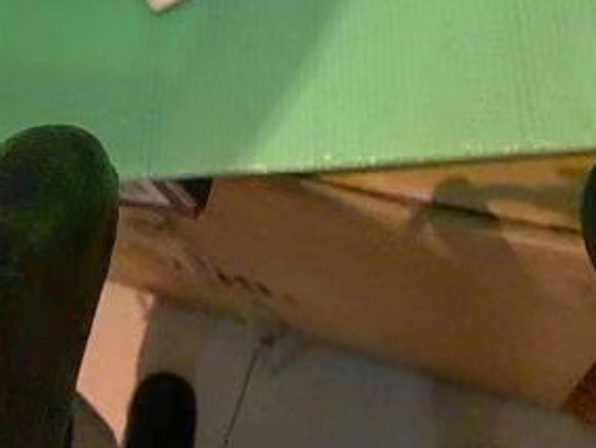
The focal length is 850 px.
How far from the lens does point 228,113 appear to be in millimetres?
275

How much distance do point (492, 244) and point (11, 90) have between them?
184 millimetres

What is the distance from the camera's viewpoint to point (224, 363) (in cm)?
81.2

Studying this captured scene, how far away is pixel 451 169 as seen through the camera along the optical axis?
0.862 feet

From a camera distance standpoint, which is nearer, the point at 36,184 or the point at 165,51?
the point at 36,184

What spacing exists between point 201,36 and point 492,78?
0.331 ft

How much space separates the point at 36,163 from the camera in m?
0.086

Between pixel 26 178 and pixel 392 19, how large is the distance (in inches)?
8.22

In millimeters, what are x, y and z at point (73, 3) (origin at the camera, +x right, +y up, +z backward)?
(-83, 82, -303)

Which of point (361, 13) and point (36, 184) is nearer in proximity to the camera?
point (36, 184)

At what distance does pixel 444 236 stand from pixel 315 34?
97mm

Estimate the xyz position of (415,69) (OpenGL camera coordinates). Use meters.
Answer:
(0.038, 0.049, -0.265)

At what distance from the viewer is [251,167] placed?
0.877 feet

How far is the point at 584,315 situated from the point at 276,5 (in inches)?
7.68

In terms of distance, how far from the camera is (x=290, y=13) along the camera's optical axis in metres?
0.282

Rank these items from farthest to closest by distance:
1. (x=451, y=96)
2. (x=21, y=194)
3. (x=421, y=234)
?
(x=421, y=234), (x=451, y=96), (x=21, y=194)

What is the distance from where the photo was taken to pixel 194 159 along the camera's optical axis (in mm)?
272

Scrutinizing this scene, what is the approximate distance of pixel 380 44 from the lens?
0.271 meters

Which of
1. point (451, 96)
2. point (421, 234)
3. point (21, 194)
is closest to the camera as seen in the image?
point (21, 194)

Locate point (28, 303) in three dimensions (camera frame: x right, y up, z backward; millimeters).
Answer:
(-23, -7, -73)

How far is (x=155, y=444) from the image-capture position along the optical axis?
782 millimetres

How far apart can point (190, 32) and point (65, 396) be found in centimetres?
22.1

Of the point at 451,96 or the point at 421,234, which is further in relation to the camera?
the point at 421,234
